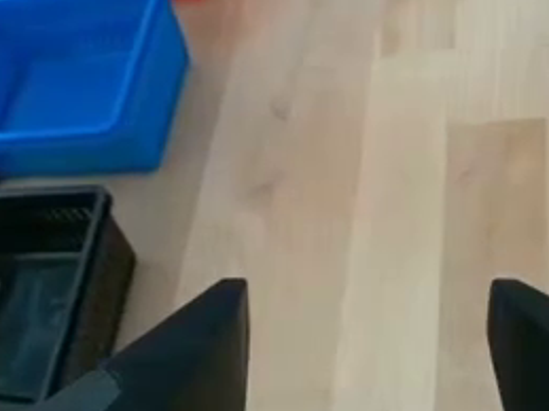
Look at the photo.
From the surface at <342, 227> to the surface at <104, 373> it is 28 centimetres.
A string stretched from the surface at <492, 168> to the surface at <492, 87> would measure 5 centimetres.
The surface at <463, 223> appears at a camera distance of 33 centimetres.
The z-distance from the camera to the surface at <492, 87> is 35 centimetres.
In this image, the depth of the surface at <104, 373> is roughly 7 centimetres.
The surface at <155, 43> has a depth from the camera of 39 centimetres.
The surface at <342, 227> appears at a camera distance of 35 centimetres.
